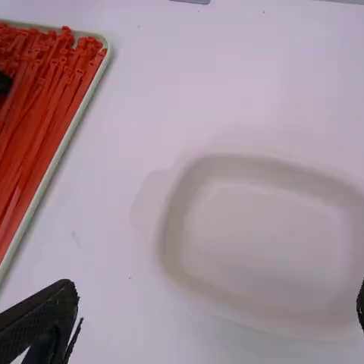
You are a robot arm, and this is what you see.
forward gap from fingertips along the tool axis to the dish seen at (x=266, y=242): 16.0 cm.
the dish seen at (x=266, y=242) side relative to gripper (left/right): Right.
